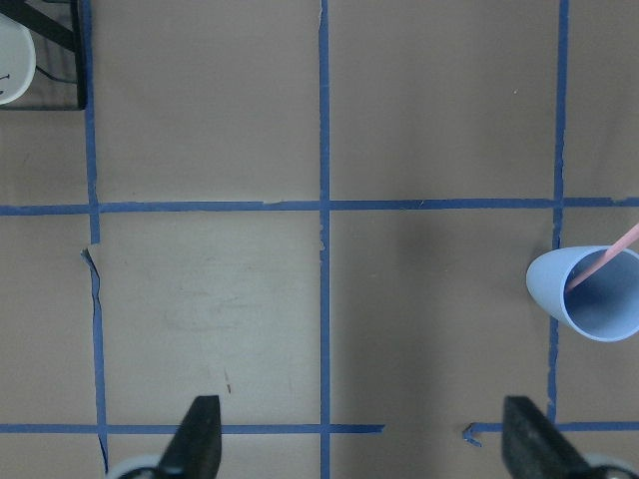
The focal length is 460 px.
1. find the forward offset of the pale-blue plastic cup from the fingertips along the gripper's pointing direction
Approx. 26.4 cm.
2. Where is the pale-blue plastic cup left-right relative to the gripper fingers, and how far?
24.6 cm right.
